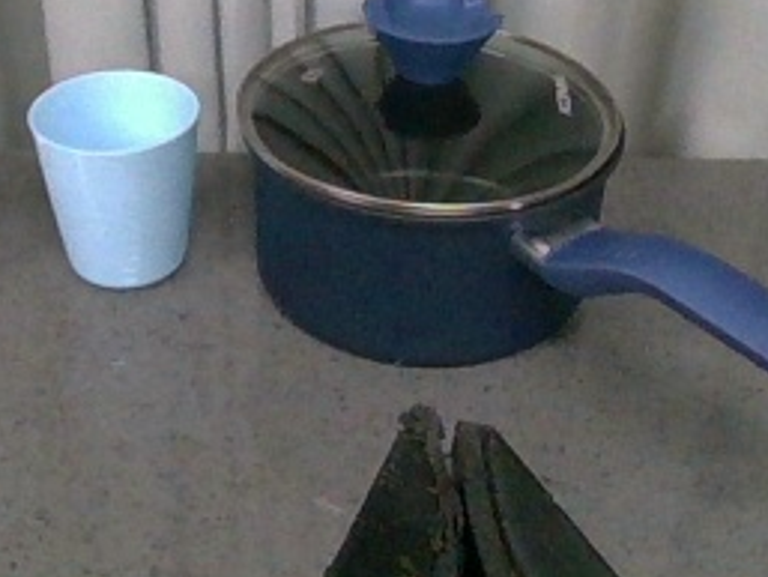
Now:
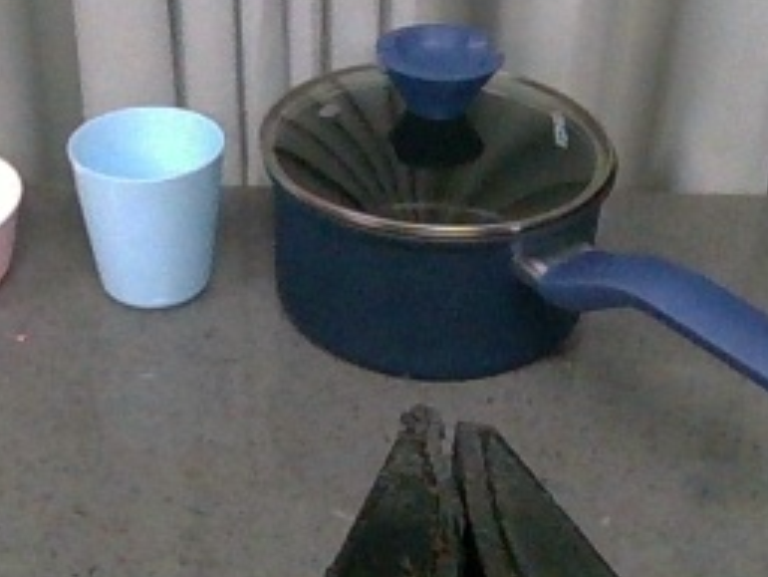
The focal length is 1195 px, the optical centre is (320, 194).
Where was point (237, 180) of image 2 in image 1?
[215, 147]
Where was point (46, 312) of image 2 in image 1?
[8, 293]
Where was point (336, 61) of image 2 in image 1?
[320, 19]
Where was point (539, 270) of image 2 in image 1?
[541, 251]
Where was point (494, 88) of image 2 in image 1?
[492, 49]
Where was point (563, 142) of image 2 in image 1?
[566, 108]
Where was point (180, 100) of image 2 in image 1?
[153, 59]
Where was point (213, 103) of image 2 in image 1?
[189, 65]
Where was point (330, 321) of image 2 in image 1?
[314, 304]
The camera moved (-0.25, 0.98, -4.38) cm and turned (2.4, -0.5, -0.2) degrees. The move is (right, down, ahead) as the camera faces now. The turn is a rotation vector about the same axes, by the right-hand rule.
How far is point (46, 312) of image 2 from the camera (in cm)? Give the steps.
In image 1: (8, 293)
Lens distortion: small
Without the rotation = (8, 293) rotated by (-2.4, 0.5, 0.2) degrees = (17, 342)
Shift in y = 342 - 312 = 30 px
Pixels from centre = 342 - 194 = 148 px
Depth = (focal length * move down - pixels from centre * move ahead) / shift = (1195 * 0.98 - 148 * (-4.38)) / 30 = (1171.1 - (-648.24)) / 30 = 1819.34 / 30 = 60.6 cm
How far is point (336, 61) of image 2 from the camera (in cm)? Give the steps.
In image 1: (320, 19)
Lens distortion: small
Without the rotation = (320, 19) rotated by (-2.4, 0.5, 0.2) degrees = (331, 70)
Shift in y = 70 - 61 = 9 px, too small to triangulate
Depth by eye ~ 68.3 cm
